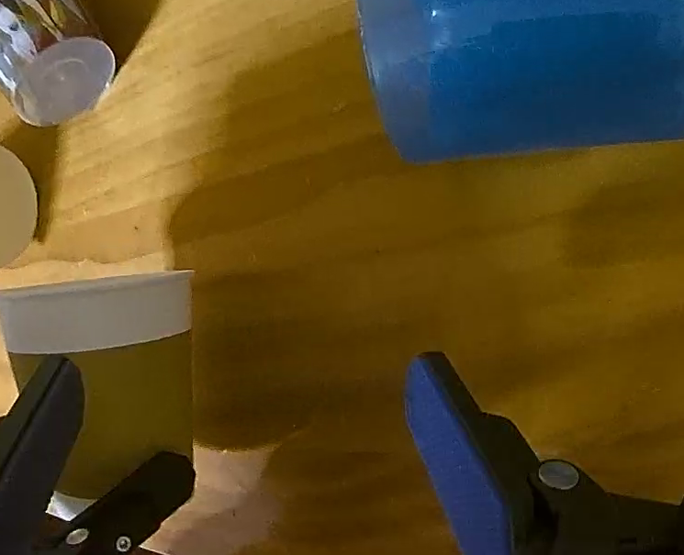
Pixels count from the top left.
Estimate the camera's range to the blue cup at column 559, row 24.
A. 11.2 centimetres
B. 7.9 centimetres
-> A
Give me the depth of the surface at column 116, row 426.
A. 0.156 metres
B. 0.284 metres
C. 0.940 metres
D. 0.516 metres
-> A
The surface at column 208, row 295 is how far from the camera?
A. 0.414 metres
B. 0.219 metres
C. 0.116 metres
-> B
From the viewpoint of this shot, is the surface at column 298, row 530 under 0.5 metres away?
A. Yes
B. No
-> A
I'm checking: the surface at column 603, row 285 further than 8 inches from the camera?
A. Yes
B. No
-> B
